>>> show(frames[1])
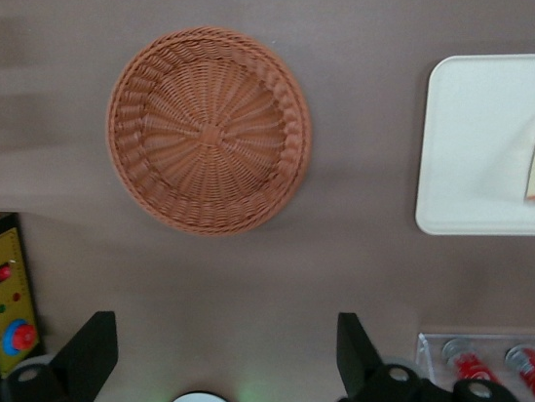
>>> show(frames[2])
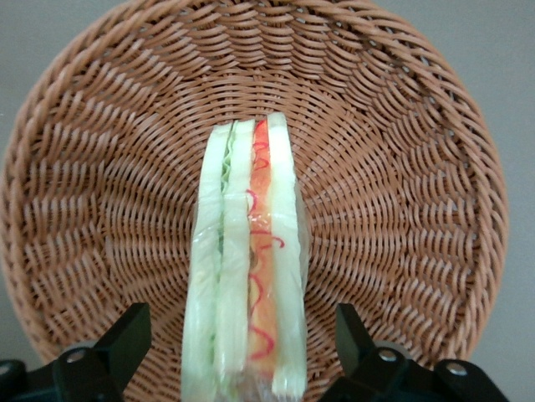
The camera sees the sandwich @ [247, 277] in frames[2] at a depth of 0.14 m.
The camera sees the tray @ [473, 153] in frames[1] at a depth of 0.57 m.
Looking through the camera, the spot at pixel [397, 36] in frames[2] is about 0.17 m away.
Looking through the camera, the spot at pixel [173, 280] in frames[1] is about 0.66 m away.
